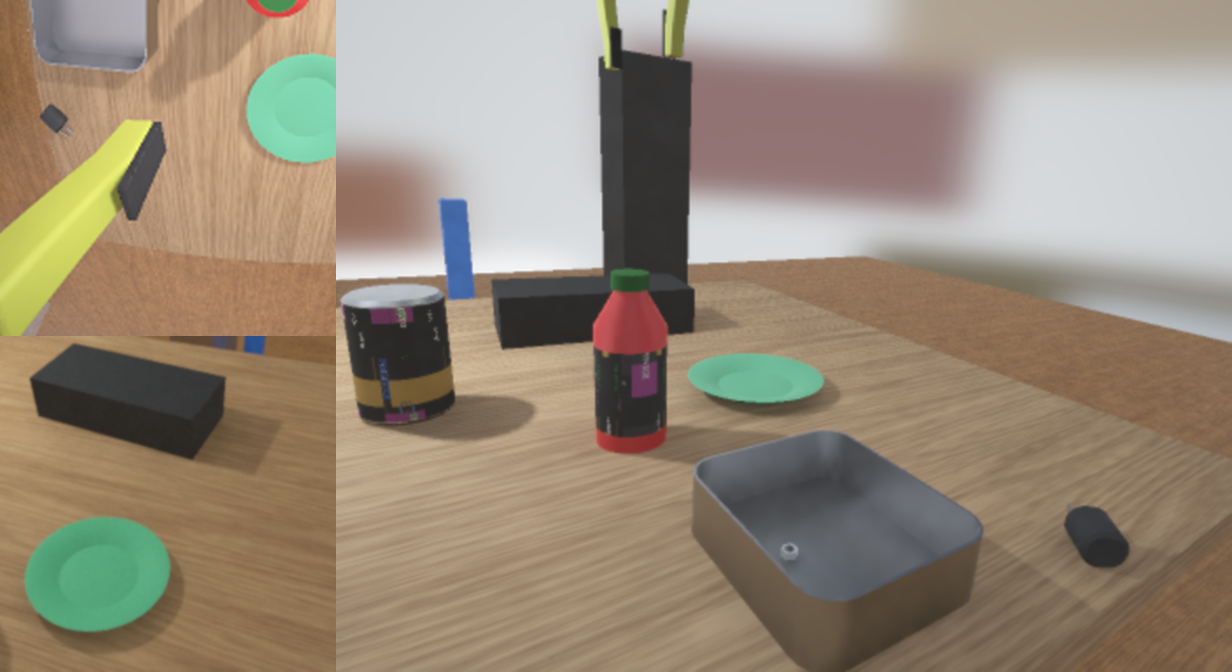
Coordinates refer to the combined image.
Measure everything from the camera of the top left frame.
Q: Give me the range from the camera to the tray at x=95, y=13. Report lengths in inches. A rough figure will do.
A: 16
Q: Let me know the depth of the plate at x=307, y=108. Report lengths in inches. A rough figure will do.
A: 15
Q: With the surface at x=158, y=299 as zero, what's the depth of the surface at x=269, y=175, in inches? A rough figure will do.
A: -68
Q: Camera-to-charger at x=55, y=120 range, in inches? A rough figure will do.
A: 19
